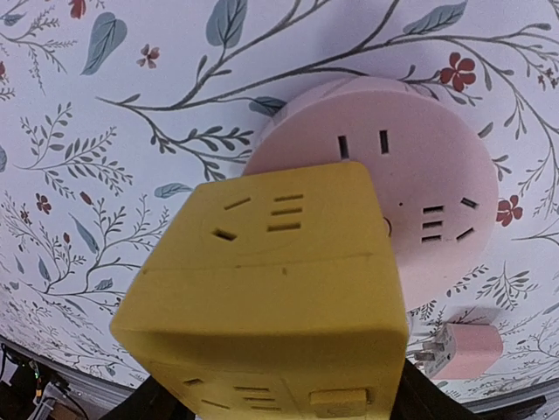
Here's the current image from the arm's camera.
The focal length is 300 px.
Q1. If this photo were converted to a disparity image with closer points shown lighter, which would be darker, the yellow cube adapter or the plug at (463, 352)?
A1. The plug.

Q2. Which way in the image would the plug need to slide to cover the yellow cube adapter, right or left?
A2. Left.

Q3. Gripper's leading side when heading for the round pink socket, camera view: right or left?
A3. Right.

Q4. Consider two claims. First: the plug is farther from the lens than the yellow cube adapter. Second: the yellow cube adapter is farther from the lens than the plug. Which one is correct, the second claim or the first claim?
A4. The first claim.

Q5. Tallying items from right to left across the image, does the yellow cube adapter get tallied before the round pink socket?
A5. No.

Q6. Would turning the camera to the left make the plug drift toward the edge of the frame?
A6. Yes.

